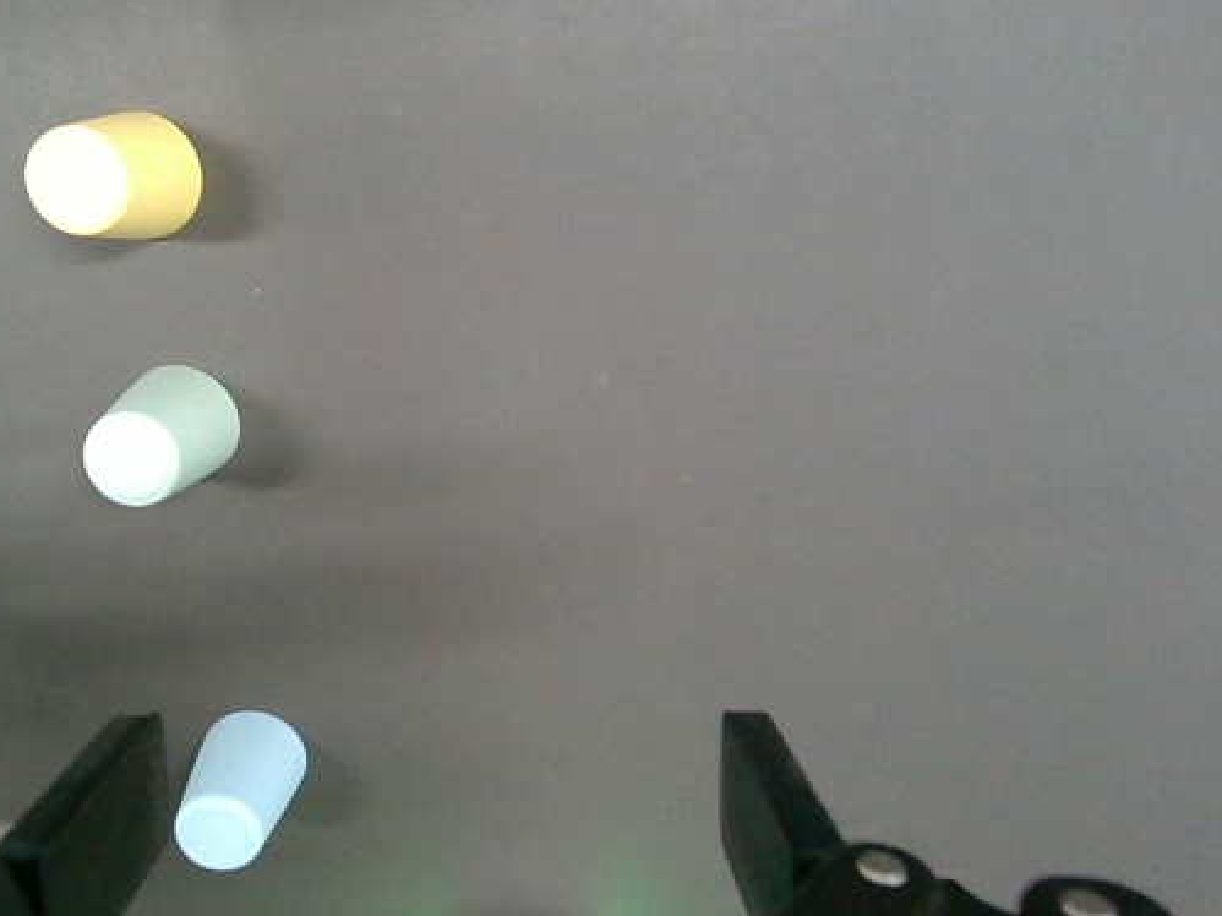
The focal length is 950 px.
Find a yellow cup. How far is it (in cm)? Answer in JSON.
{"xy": [113, 175], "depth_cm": 49.3}
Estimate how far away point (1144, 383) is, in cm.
58.9
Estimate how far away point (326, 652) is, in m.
0.660
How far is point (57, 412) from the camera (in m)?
0.619
